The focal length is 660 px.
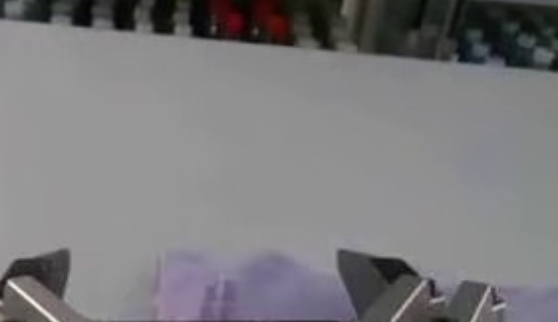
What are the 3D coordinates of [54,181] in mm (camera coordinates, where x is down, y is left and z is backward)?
(13, 133, -375)

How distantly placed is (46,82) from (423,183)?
10.77 inches

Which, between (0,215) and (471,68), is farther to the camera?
(471,68)

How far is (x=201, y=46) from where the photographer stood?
1.837ft

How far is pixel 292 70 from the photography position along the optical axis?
549mm

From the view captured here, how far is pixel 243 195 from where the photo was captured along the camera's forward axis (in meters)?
0.40

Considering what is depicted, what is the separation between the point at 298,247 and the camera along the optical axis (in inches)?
14.64

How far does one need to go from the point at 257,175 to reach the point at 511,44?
99.9cm

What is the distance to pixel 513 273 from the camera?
0.39 meters

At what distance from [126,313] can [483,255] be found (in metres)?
0.21

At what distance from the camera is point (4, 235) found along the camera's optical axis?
0.33 meters

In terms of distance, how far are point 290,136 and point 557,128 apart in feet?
0.72

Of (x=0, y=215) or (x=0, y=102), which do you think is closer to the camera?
(x=0, y=215)

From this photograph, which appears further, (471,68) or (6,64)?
(471,68)

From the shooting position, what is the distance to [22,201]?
35.5cm

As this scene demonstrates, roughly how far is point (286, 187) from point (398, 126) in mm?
129

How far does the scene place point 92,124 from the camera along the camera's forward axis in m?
0.43

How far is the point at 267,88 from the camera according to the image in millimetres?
515

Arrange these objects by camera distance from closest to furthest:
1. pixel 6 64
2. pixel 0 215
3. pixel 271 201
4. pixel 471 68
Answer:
pixel 0 215 → pixel 271 201 → pixel 6 64 → pixel 471 68

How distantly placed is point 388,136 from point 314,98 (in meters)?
0.06

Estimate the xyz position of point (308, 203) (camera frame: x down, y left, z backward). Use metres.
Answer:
(0.025, -0.016, -0.405)

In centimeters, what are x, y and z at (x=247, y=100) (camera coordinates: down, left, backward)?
(-4.6, 2.5, -49.5)

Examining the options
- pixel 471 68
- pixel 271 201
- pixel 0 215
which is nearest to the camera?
pixel 0 215
